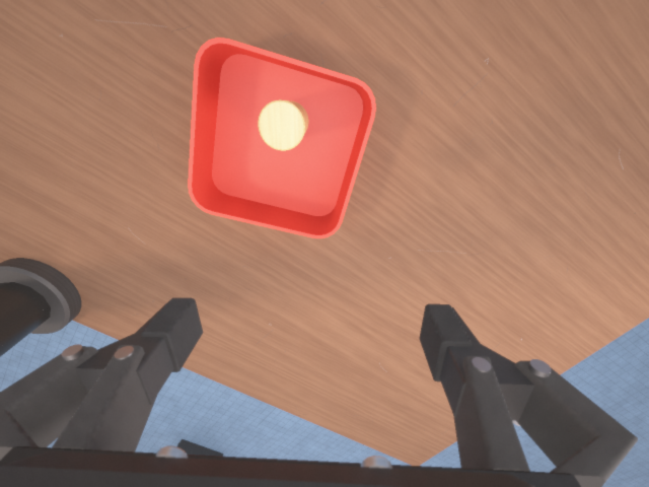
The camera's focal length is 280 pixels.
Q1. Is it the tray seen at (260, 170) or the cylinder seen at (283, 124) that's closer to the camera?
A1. The cylinder is nearer.

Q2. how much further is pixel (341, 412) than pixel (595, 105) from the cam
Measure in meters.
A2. My estimate is 0.179 m.

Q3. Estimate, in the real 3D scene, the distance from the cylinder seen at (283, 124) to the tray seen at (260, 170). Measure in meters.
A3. Estimated: 0.084 m.

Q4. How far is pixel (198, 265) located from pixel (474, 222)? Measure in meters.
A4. Around 0.291 m, point to point.

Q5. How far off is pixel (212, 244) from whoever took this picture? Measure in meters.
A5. Somewhere near 0.294 m.

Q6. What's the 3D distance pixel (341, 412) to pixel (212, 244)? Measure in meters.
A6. My estimate is 0.312 m.

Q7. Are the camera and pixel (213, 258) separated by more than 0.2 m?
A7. Yep.

